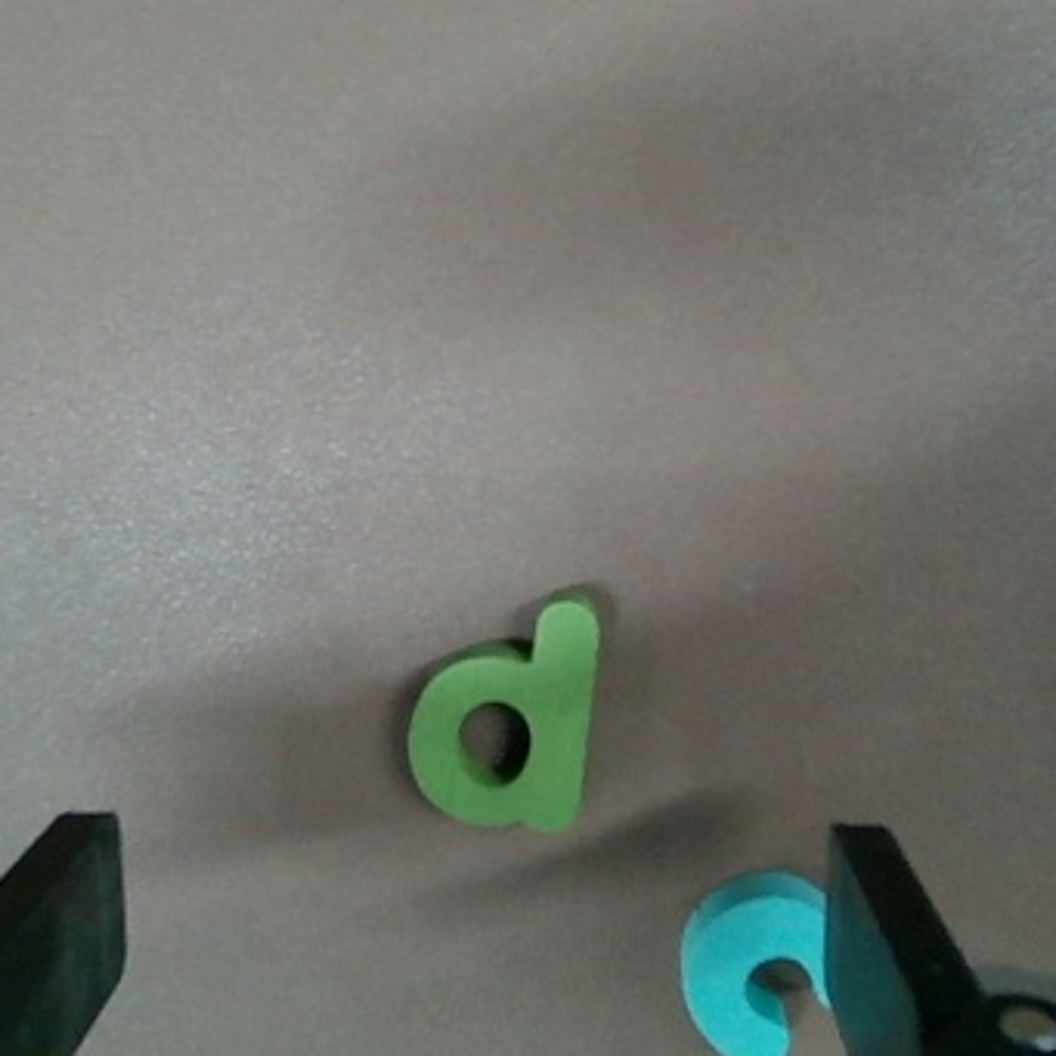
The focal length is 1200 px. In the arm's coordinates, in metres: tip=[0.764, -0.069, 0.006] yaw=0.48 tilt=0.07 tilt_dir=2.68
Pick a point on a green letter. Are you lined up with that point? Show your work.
Green letter: pixel (509, 720)
Where the gripper would land: (481, 860)
Gap right in the picture: about 0.005 m
Gap up in the picture: about 0.020 m
Picture right, in the arm's axes = (cos(yaw), sin(yaw)) = (cos(0.48), sin(0.48)) = (0.887, 0.462)
Picture up, in the arm's axes = (-sin(yaw), cos(yaw)) = (-0.462, 0.887)
Move = gap right * picture right + gap up * picture up = 0.005 * (0.887, 0.462) + 0.020 * (-0.462, 0.887) = (-0.005, 0.020) m
Goal = tip + move = (0.764, -0.069) + (-0.005, 0.020) = (0.759, -0.049) m
Length of the move = sqrt((-0.005)^2 + 0.020^2) = 0.021 m
Lined up (within 0.02 m)? 0.021 >= 0.02, so no
